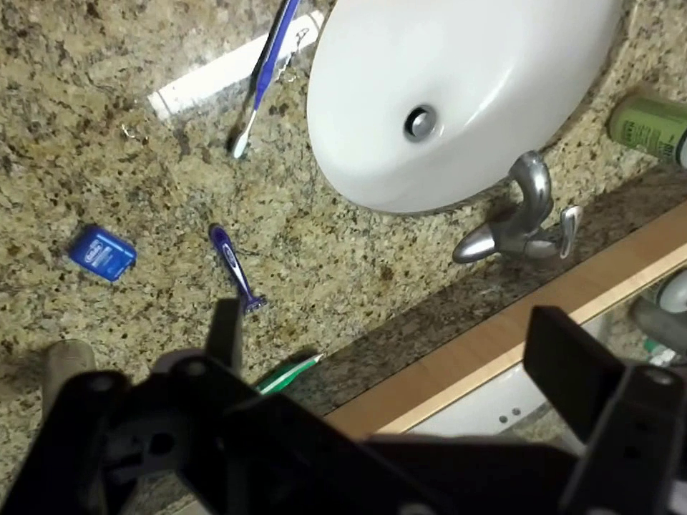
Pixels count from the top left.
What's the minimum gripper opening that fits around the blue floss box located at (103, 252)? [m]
I'd say 0.055 m.
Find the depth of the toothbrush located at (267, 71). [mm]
Estimated at 489 mm.
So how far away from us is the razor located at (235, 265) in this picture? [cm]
Somewhere near 57.2 cm.
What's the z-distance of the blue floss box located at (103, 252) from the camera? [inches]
It's about 19.7 in away.
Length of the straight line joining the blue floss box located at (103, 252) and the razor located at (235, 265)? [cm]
Close to 13.9 cm.
